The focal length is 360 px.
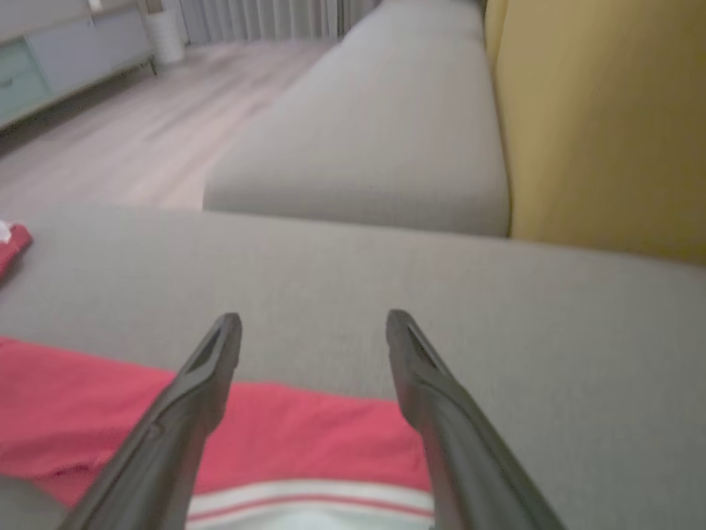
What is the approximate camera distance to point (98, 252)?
17.65 inches

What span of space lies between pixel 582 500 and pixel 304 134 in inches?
27.38

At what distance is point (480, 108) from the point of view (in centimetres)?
84.6

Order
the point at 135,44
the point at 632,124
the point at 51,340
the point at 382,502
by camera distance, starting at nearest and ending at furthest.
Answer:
the point at 382,502, the point at 51,340, the point at 632,124, the point at 135,44

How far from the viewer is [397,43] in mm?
1329

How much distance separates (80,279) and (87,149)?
1.82 meters

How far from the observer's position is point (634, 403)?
281 millimetres

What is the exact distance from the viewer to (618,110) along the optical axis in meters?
0.43

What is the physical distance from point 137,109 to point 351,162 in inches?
87.02

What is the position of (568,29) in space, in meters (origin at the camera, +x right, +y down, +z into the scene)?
(0.276, -0.301, 0.509)

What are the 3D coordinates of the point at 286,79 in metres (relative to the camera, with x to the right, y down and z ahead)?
(-0.443, -1.222, 2.438)

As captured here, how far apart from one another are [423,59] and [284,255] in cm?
97.0

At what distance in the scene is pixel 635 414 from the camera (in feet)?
0.90

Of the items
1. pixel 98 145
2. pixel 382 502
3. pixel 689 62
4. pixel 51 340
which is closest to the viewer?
pixel 382 502

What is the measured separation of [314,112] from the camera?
82.9 cm

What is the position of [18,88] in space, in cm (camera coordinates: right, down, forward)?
(-182.4, -98.0, 179.7)

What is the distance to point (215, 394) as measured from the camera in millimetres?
80

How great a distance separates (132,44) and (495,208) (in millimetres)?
3046

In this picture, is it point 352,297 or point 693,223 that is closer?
point 352,297

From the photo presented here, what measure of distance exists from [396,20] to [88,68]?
197.1cm

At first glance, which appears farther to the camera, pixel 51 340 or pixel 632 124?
pixel 632 124

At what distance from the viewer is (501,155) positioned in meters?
0.71

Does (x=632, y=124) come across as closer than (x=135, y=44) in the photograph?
Yes
